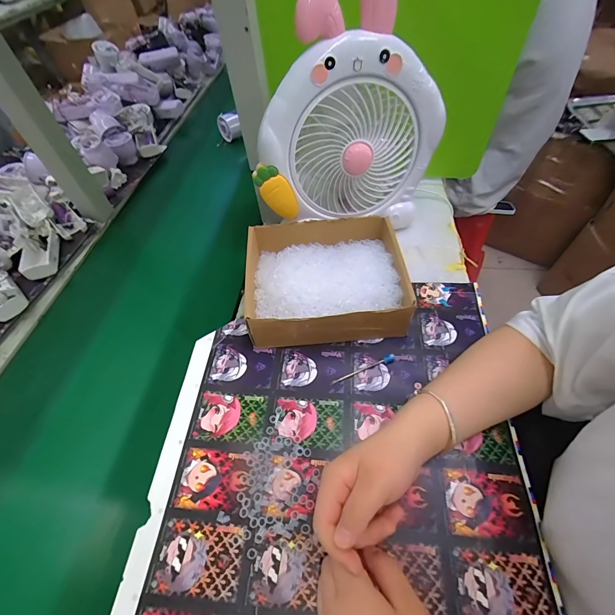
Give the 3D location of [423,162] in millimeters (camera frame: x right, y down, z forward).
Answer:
(174, -216, 487)

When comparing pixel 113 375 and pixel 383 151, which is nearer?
pixel 383 151

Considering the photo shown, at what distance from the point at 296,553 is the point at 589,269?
3.837 ft

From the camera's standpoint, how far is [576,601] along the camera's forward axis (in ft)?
0.879

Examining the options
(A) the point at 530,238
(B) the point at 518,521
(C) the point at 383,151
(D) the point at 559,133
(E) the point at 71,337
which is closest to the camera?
(B) the point at 518,521

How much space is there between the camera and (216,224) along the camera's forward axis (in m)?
0.656

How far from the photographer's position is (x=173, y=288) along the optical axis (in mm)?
712

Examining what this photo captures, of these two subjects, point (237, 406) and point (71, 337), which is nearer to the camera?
point (237, 406)

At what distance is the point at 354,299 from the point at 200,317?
0.453 meters

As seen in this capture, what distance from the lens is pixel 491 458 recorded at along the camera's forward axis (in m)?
0.345

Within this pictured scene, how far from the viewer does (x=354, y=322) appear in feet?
1.305

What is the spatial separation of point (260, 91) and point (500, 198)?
0.791 metres

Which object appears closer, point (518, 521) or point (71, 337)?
point (518, 521)

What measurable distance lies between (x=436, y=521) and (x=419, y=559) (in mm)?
37

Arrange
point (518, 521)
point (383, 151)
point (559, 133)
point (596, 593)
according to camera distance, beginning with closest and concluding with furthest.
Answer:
point (596, 593), point (518, 521), point (383, 151), point (559, 133)

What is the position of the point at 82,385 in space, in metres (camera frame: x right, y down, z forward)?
(-0.447, 0.154, 0.647)

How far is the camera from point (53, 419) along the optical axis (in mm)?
605

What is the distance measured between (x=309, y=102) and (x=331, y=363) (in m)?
0.331

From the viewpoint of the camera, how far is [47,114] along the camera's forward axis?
0.501 m

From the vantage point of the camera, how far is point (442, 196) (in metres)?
0.595

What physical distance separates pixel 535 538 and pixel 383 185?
0.462m

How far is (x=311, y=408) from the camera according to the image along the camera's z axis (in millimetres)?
388

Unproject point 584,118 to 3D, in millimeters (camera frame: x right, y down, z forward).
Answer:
(912, -622, 1072)
